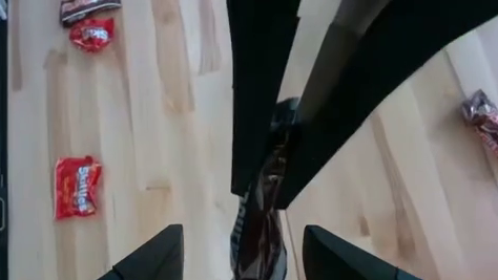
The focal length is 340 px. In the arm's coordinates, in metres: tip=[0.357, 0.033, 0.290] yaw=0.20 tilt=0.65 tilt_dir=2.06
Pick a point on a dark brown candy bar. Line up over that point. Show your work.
Dark brown candy bar: at (493, 127)
Spot straight below the gripper: (253, 244)
Offset right in the picture ≈ 0.225 m
Offset up in the picture ≈ 0.143 m
Picture right, in the arm's axes = (cos(yaw), sin(yaw)) = (cos(0.20), sin(0.20)) = (0.980, 0.199)
Picture up, in the arm's axes = (-sin(yaw), cos(yaw)) = (-0.199, 0.980)
Move = offset right * picture right + offset up * picture up = 0.225 * (0.980, 0.199) + 0.143 * (-0.199, 0.980) = (0.192, 0.185) m
Target = tip + move = (0.357, 0.033) + (0.192, 0.185) = (0.549, 0.218) m
Length of the move = sqrt(0.192^2 + 0.185^2) = 0.267 m
Lined up before the move (within 0.02 m)? 0.267 >= 0.02, so no
